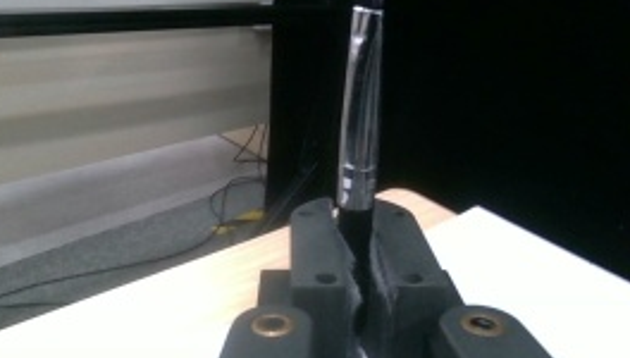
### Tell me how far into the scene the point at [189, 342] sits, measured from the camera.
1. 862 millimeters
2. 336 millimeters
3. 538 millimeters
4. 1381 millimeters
2

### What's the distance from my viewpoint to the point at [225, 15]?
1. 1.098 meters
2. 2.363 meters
1

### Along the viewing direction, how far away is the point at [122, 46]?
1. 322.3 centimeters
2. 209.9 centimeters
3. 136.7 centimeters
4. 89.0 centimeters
3

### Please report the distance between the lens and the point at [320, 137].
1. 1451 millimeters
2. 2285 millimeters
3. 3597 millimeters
1

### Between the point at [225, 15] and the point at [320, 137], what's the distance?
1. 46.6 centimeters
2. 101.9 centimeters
1

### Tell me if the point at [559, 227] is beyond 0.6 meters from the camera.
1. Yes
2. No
1

